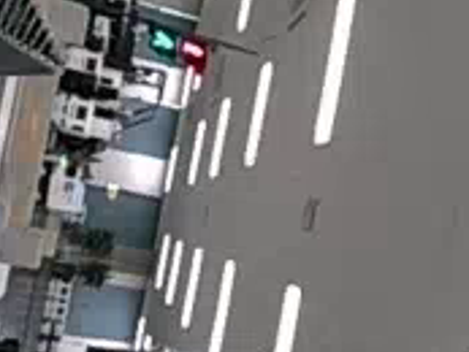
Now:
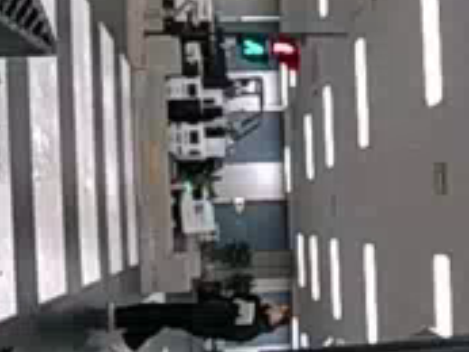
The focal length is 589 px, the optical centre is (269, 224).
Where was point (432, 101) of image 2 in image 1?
[319, 141]
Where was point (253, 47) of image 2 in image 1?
[163, 40]
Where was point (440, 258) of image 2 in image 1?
[293, 289]
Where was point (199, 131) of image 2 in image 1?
[88, 108]
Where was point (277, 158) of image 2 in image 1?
[163, 155]
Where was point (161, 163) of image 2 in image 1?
[39, 130]
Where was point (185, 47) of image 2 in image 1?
[94, 19]
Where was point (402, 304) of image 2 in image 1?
[248, 326]
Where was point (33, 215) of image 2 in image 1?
out of view
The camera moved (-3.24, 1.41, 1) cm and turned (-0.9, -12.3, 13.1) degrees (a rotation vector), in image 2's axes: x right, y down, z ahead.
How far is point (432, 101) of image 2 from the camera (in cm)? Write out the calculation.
Match in image 1: (319, 141)
Lens distortion: small
With the camera's turn undone = (319, 141) rotated by (0.9, 12.3, -13.1) degrees = (427, 104)
Disparity in x = 427 - 432 = -5 px, too small to triangulate
Estimated depth ≈ 423.8 cm
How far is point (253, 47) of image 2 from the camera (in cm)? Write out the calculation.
Match in image 1: (163, 40)
Lens distortion: small
With the camera's turn undone = (163, 40) rotated by (0.9, 12.3, -13.1) degrees = (250, 48)
Disparity in x = 250 - 253 = -3 px, too small to triangulate
Estimated depth ≈ 751.2 cm
